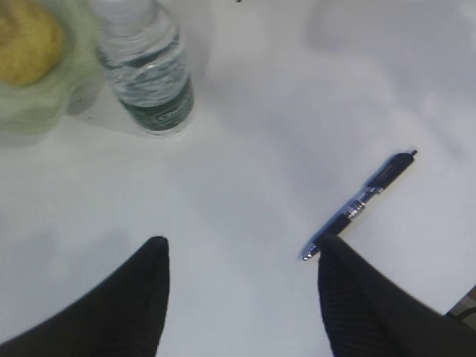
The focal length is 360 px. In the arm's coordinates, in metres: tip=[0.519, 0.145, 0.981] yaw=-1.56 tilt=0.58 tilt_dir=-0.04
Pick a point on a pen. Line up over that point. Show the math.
Pen: at (402, 160)
Where the gripper would land: (234, 250)
Gap right in the image ≈ 0.154 m
Gap up in the image ≈ 0.082 m
Image right, in the arm's axes = (cos(yaw), sin(yaw)) = (cos(-1.56), sin(-1.56)) = (0.011, -1.000)
Image up, in the arm's axes = (-sin(yaw), cos(yaw)) = (1.000, 0.011)
Move = gap right × image right + gap up × image up = 0.154 × (0.011, -1.000) + 0.082 × (1.000, 0.011) = (0.084, -0.153) m
Goal = tip + move = (0.519, 0.145) + (0.084, -0.153) = (0.603, -0.008) m
Distance to move = √(0.084² + (-0.153)²) = 0.175 m
Lined up before moving (within 0.02 m)? 0.175 ≥ 0.02, so no
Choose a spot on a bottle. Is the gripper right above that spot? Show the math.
Bottle: at (141, 53)
Where the gripper would land: (234, 250)
Gap right in the image ≈ -0.060 m
Gap up in the image ≈ 0.120 m
Image right, in the arm's axes = (cos(yaw), sin(yaw)) = (cos(-1.56), sin(-1.56)) = (0.011, -1.000)
Image up, in the arm's axes = (-sin(yaw), cos(yaw)) = (1.000, 0.011)
Move = gap right × image right + gap up × image up = -0.060 × (0.011, -1.000) + 0.120 × (1.000, 0.011) = (0.119, 0.061) m
Goal = tip + move = (0.519, 0.145) + (0.119, 0.061) = (0.638, 0.206) m
Distance to move = √(0.119² + 0.061²) = 0.134 m
Lined up (within 0.02 m)? 0.134 ≥ 0.02, so no
